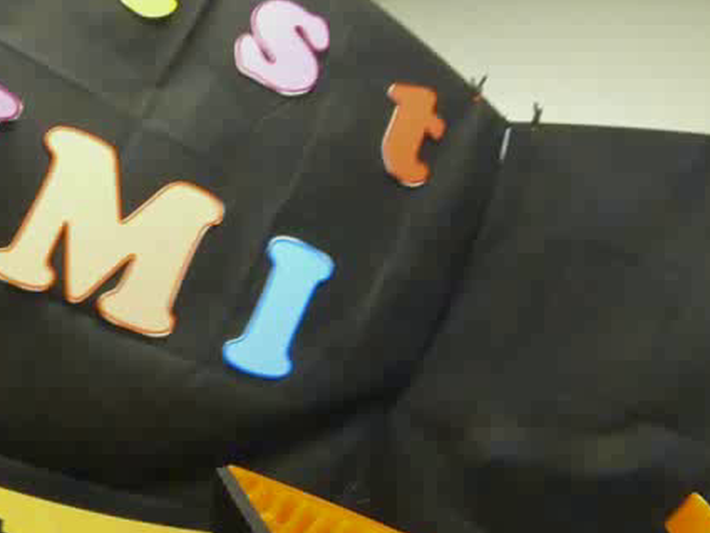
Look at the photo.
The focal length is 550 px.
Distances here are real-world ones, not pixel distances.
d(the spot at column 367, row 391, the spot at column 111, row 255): 59.2 centimeters
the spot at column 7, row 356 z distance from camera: 68.5 centimeters
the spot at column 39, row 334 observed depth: 71.2 centimeters
